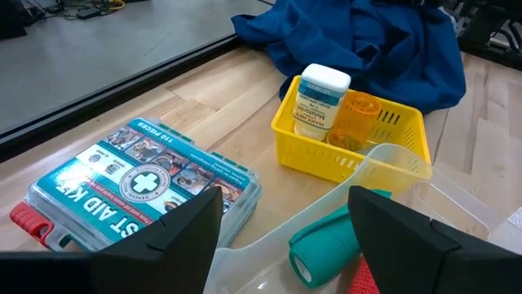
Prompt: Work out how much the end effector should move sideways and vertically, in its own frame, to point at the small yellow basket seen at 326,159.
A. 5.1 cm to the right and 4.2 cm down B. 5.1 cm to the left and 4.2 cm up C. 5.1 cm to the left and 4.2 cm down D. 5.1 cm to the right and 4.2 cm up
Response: A.

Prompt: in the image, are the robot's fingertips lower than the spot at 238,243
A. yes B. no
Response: B.

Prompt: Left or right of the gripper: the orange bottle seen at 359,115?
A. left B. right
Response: B.

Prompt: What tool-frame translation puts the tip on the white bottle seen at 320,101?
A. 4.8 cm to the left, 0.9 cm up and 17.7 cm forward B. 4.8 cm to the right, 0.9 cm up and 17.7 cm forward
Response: B.

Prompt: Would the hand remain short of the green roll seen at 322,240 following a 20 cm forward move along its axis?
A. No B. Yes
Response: A.

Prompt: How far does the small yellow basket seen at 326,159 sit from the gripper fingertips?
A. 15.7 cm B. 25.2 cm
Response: A.

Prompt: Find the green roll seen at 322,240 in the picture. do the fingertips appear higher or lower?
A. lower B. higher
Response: B.

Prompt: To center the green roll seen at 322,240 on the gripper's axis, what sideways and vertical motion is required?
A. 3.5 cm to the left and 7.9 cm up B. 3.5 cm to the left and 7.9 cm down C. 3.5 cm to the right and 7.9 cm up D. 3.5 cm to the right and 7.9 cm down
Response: D.

